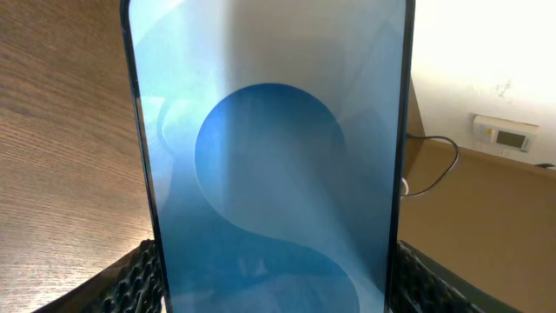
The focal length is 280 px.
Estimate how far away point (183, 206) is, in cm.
8.7
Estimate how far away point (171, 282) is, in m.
0.092
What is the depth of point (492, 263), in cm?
72.1
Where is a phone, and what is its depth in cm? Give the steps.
Pixel: (269, 78)
Edge pixels: (142, 156), (401, 156)
Size in the image = 401 - 142 = 259 px
Real size ~ 7.6 cm
Depth = focal length * real size / size in the image = 280 * 7.6 / 259 = 8.2 cm
